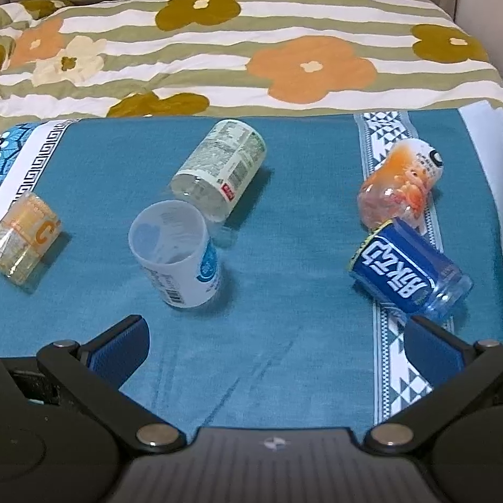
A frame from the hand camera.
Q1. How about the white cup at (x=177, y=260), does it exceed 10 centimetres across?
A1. no

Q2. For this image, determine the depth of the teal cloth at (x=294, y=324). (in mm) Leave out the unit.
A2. 320

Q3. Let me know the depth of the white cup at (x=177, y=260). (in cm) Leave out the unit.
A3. 28.8

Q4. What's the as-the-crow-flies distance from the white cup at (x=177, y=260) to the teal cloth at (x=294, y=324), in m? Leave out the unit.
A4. 0.109

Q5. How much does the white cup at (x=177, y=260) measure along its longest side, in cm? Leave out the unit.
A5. 9.0

